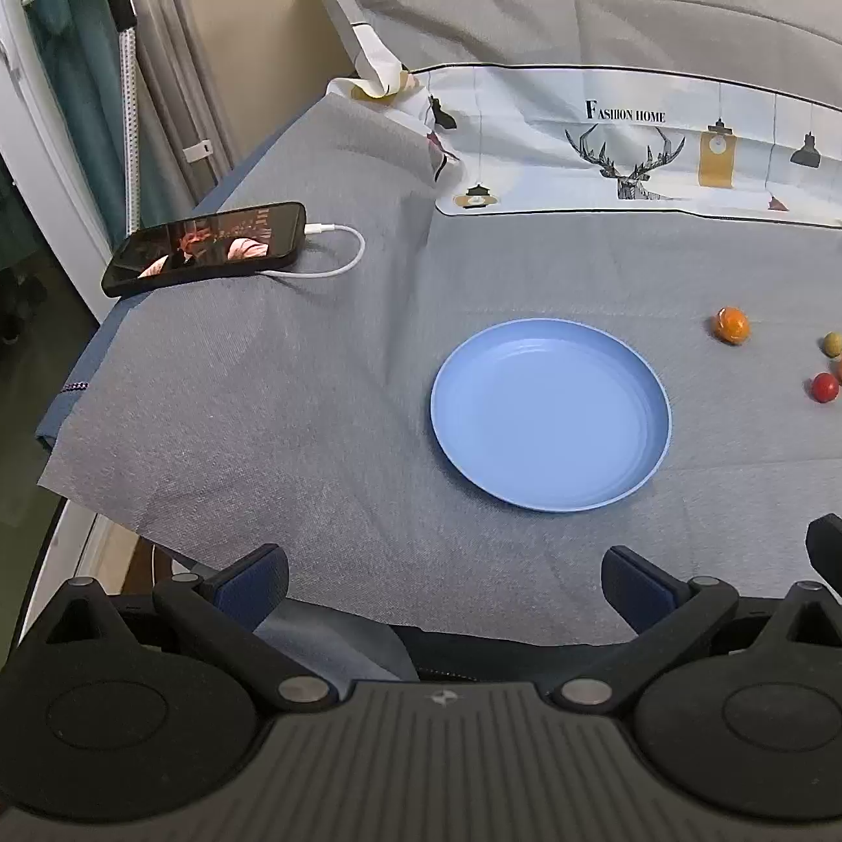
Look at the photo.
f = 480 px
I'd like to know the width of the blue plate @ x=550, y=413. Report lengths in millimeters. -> The real-world width of the blue plate @ x=550, y=413 is close to 201 mm.
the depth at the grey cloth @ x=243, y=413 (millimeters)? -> The grey cloth @ x=243, y=413 sits 268 mm from the camera.
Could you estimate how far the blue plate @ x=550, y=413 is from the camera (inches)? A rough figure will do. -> From where the picture was taken, the blue plate @ x=550, y=413 is about 16 in away.
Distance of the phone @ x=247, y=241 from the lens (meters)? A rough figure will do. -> The estimated depth of the phone @ x=247, y=241 from the camera is 0.31 m.
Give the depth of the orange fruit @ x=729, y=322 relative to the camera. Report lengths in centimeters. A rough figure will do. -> The z-distance from the camera to the orange fruit @ x=729, y=322 is 44 cm.
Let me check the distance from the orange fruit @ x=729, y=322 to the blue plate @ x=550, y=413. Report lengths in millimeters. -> Measured point to point, the orange fruit @ x=729, y=322 and the blue plate @ x=550, y=413 are 234 mm apart.
